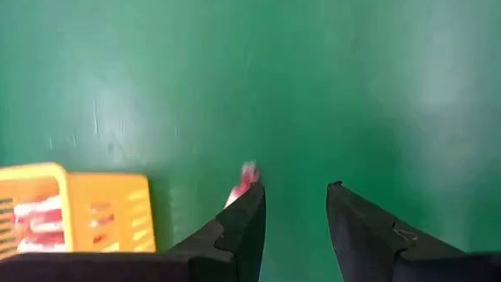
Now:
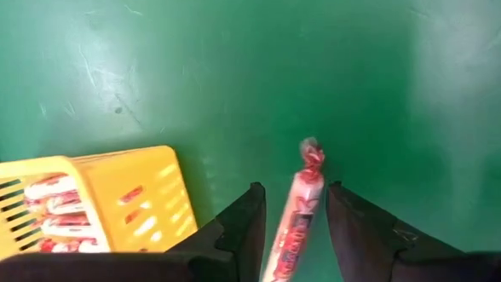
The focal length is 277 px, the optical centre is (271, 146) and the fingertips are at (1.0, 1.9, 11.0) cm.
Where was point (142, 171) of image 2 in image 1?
[118, 189]
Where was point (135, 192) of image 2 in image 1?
[108, 206]
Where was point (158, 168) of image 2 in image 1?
[132, 190]
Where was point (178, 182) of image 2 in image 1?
[145, 206]
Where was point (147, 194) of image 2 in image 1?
[118, 211]
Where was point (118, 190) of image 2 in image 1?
[93, 201]
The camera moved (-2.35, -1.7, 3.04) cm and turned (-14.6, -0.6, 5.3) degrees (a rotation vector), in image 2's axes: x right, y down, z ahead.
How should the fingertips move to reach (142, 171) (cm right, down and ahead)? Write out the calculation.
Match in image 1: (118, 189)
Lens distortion: small
With the camera's turn undone = (118, 189) rotated by (14.6, 0.6, -5.3) degrees = (125, 132)
Shift in y = 132 - 171 = -39 px
Pixels from centre = 132 - 146 = -14 px
Depth = (focal length * move down - pixels from centre * move ahead) / shift = (277 * (-1.7) - (-14) * 3.04) / (-39) = (-470.9 - (-42.56)) / (-39) = -428.34 / (-39) = 11.0 cm
Right of the camera = (x - centre x) * depth / focal length = (142 - 271) * 11.0 / 277 = -5.1 cm
Down from the camera = (y - centre y) * depth / focal length = (171 - 146) * 11.0 / 277 = 1.0 cm
Offset = (right, down, depth) - fingertips = (-5.1, 1.0, 11.0) - (1.0, 1.9, 11.0) = (-6.1, -0.9, 0.0) cm
Would closing now pinch that exact spot? no
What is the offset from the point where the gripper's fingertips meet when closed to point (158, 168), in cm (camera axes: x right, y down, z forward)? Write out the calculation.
Match in image 1: (132, 190)
Lens distortion: small
With the camera's turn undone = (132, 190) rotated by (14.6, 0.6, -5.3) degrees = (139, 131)
Shift in y = 131 - 168 = -37 px
Pixels from centre = 131 - 146 = -15 px
Depth = (focal length * move down - pixels from centre * move ahead) / shift = (277 * (-1.7) - (-15) * 3.04) / (-37) = (-470.9 - (-45.6)) / (-37) = -425.3 / (-37) = 11.5 cm
Right of the camera = (x - centre x) * depth / focal length = (158 - 271) * 11.5 / 277 = -4.7 cm
Down from the camera = (y - centre y) * depth / focal length = (168 - 146) * 11.5 / 277 = 0.9 cm
Offset = (right, down, depth) - fingertips = (-4.7, 0.9, 11.5) - (1.0, 1.9, 11.0) = (-5.7, -1.0, 0.5) cm
Would closing now pinch that exact spot? no
